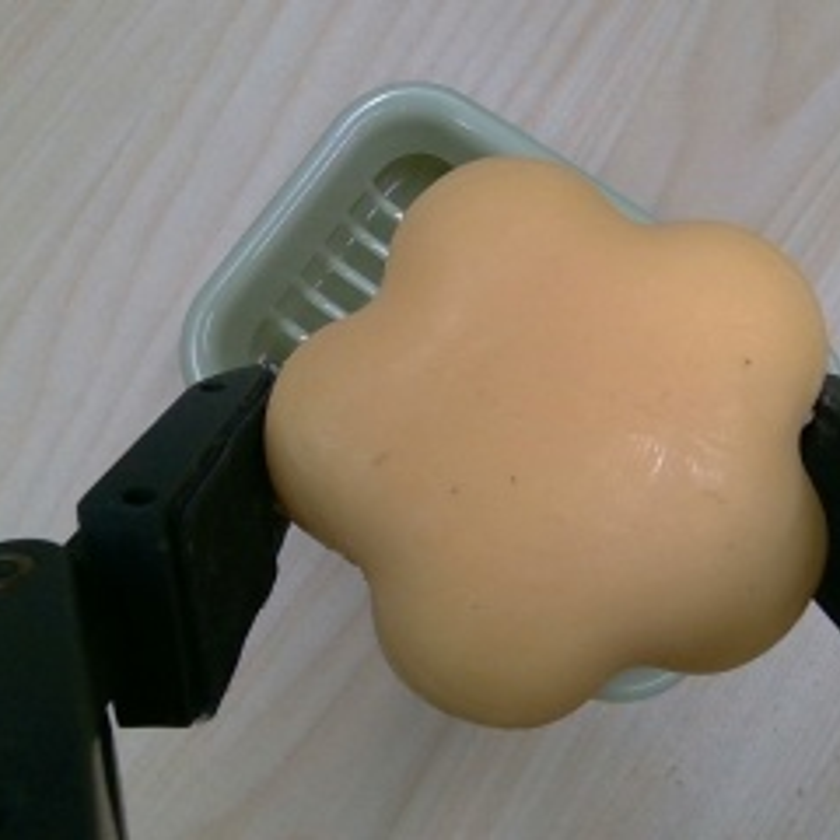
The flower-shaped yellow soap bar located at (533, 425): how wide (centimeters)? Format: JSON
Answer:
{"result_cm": 5.7}
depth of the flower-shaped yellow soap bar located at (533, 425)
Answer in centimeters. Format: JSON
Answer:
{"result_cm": 7.8}
